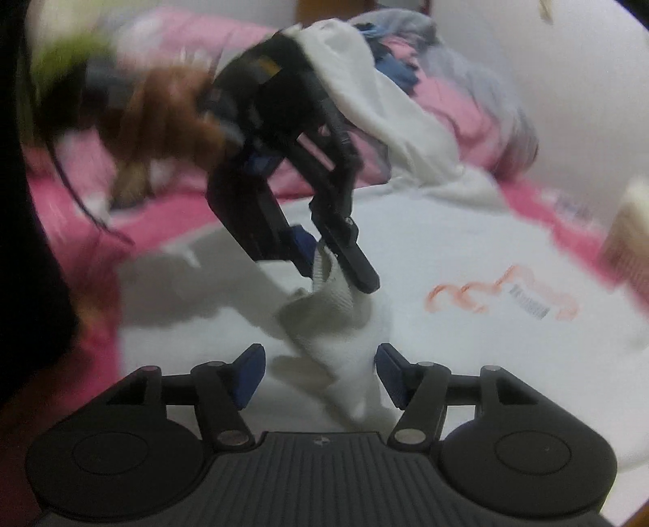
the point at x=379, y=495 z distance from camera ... 1.6 inches
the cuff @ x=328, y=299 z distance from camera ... 6.0 inches
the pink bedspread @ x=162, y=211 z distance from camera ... 13.5 inches
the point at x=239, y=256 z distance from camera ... 11.2 inches
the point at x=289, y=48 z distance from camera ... 15.2 inches
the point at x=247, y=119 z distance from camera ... 6.2 inches
